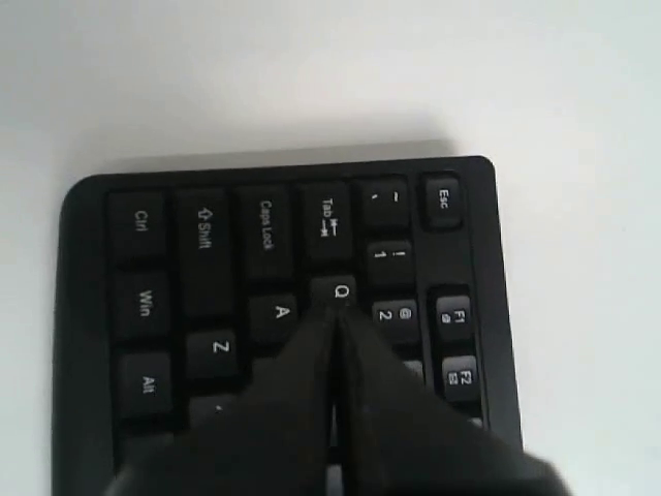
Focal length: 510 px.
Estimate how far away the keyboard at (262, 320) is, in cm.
15.8
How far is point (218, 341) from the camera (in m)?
0.153
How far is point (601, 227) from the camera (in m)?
0.189
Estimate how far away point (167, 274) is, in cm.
15.4
